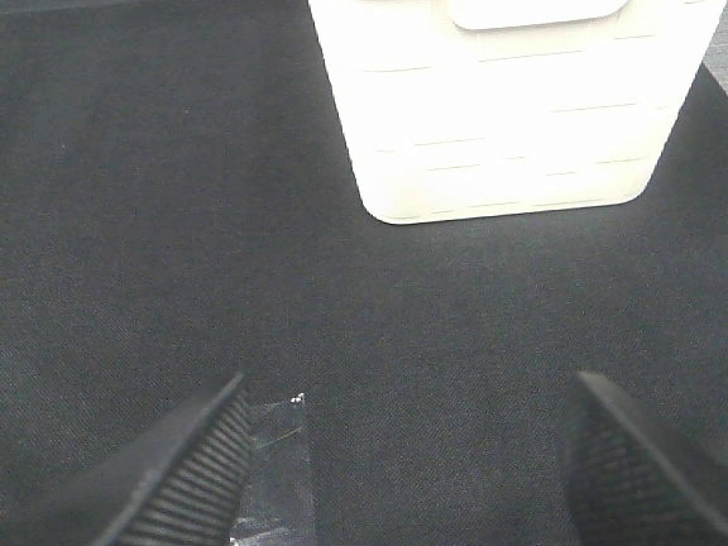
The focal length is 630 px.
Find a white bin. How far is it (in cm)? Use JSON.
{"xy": [520, 100], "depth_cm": 37.1}
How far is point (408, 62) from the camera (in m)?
0.341
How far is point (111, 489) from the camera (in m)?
0.082
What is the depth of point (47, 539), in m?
0.072
